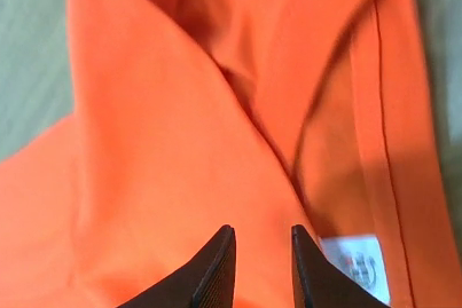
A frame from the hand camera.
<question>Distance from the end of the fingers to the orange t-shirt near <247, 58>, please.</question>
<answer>approx. 6.4 centimetres</answer>
